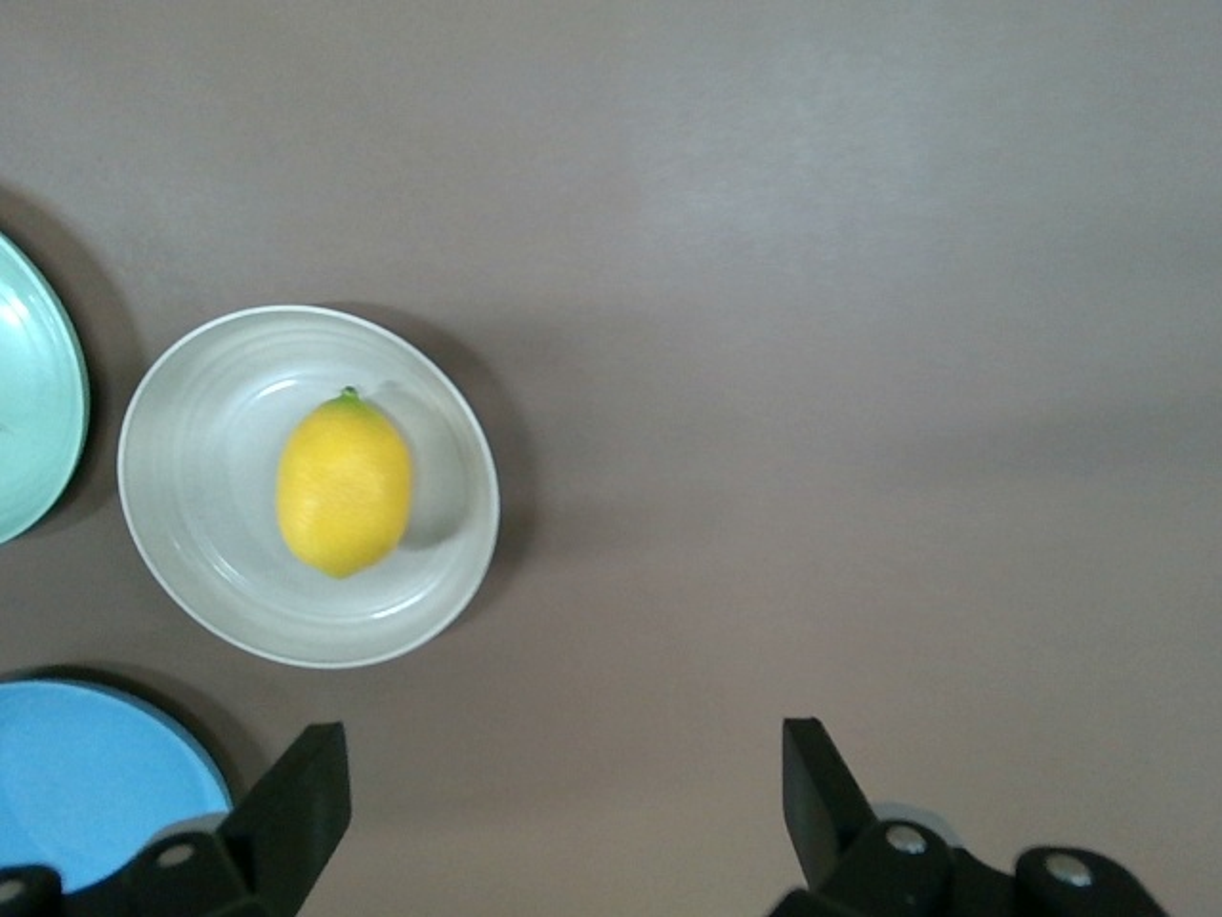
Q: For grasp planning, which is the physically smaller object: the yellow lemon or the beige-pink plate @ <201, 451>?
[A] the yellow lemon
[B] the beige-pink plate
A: [A]
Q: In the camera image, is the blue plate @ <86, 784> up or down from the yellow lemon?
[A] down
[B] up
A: [A]
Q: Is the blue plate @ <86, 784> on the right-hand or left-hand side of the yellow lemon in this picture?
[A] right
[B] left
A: [B]
